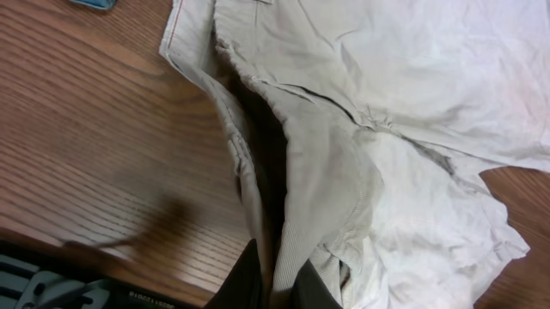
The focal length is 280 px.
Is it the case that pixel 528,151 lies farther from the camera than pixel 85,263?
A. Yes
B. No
A
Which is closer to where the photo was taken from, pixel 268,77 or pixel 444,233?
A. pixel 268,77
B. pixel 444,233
A
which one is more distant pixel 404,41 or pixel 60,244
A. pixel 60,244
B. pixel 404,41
B
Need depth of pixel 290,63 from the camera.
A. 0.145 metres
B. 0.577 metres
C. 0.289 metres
C
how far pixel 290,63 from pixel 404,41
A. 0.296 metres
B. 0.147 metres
B
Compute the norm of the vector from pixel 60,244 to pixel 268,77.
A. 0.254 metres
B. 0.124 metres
A
